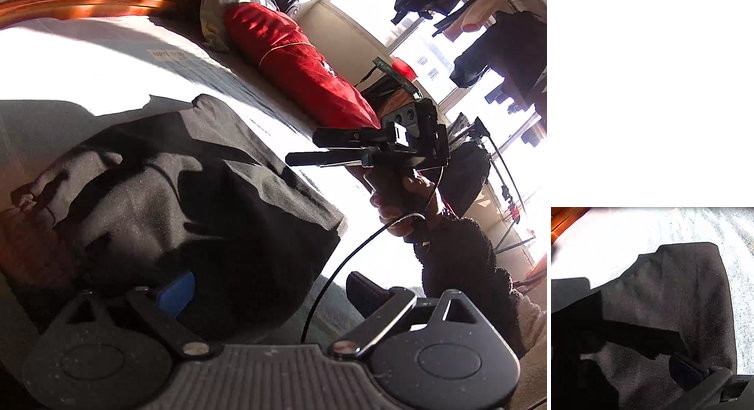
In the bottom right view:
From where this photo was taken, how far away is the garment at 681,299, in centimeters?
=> Around 20.5 cm.
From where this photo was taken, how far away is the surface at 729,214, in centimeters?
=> Around 23.2 cm.
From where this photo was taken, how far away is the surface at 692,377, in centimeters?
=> Around 11.2 cm.
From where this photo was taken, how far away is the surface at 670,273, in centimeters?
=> Around 22.8 cm.
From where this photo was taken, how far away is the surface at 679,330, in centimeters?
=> Around 18.3 cm.
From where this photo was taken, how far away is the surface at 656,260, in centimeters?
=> Around 24.3 cm.
